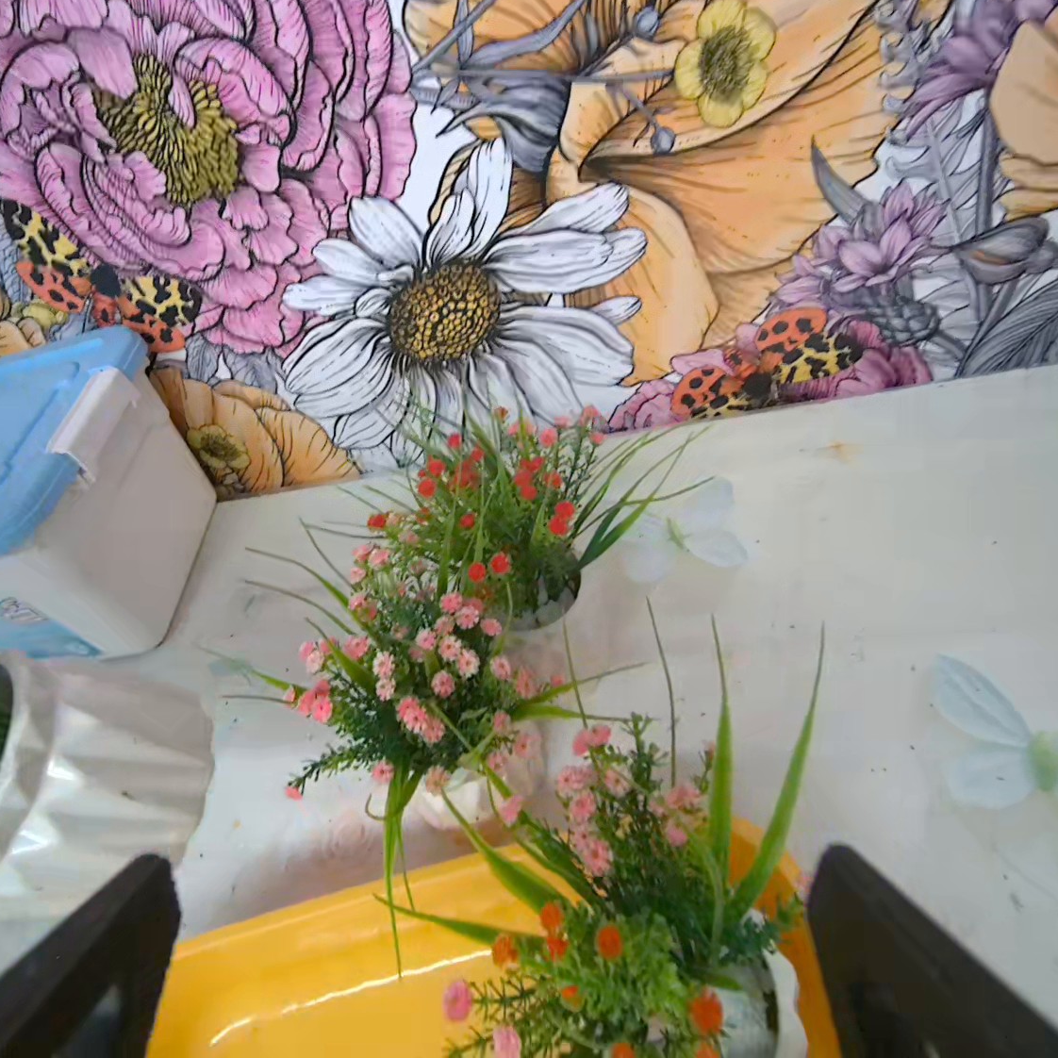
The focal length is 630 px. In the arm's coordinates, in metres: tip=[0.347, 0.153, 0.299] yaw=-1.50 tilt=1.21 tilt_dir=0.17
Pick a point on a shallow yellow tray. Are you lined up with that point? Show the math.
Shallow yellow tray: pixel (285, 984)
Where the gripper would land, going straight down: (610, 1011)
Error right in the image ≈ -0.193 m
Error up in the image ≈ 0.030 m
Image right, in the arm's axes = (cos(yaw), sin(yaw)) = (cos(-1.50), sin(-1.50)) = (0.071, -0.997)
Image up, in the arm's axes = (-sin(yaw), cos(yaw)) = (0.997, 0.071)
Move = error right × image right + error up × image up = -0.193 × (0.071, -0.997) + 0.030 × (0.997, 0.071) = (0.016, 0.195) m
New position = tip + move = (0.347, 0.153) + (0.016, 0.195) = (0.363, 0.348) m
Length of the move = √(0.016² + 0.195²) = 0.196 m
Lined up (within 0.02 m)? 0.196 ≥ 0.02, so no
